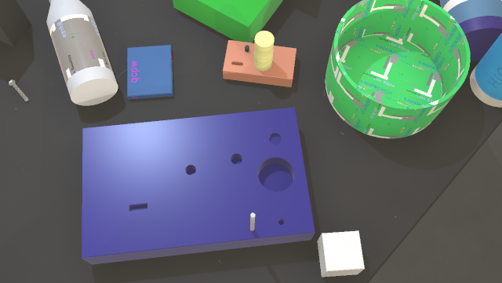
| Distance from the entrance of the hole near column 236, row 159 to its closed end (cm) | 1.0 |
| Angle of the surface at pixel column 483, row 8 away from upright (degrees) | 81 |
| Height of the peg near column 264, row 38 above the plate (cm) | 4.7 |
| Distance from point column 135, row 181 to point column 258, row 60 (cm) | 17.8 |
